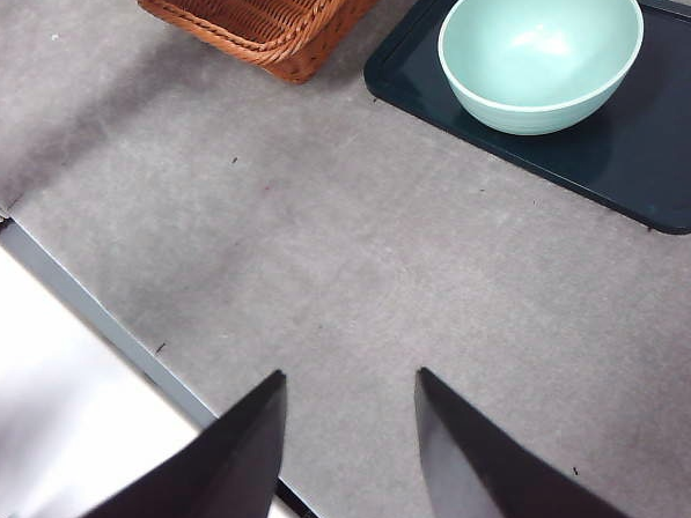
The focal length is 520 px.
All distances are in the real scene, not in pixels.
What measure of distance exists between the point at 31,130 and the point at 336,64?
30.2 cm

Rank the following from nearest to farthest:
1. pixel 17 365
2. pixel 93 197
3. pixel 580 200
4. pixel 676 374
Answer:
1. pixel 676 374
2. pixel 580 200
3. pixel 17 365
4. pixel 93 197

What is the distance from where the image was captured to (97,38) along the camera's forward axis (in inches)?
21.08

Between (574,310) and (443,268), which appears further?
(443,268)

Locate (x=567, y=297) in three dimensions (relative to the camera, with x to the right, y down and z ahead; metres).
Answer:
(0.133, 0.023, 0.313)

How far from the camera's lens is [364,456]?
30.6cm

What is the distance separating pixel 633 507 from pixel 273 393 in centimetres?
24.4

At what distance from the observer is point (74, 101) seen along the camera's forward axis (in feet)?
1.657

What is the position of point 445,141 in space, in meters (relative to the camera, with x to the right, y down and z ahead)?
(0.073, -0.086, 0.382)

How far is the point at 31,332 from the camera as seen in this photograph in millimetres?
403

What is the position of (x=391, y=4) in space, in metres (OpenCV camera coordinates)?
(0.040, -0.219, 0.451)

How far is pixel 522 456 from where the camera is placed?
82 mm

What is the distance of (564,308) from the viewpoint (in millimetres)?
311

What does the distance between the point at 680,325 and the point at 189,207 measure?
1.129ft

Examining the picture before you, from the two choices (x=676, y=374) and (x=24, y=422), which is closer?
(x=676, y=374)

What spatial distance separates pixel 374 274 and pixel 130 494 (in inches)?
11.12

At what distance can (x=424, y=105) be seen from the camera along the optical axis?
39.4 centimetres

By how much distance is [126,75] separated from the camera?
501 mm

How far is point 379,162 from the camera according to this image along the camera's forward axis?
38.8cm

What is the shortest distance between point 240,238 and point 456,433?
32.1 cm

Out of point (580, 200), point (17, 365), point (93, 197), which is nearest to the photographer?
point (580, 200)

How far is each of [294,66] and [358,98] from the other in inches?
2.18
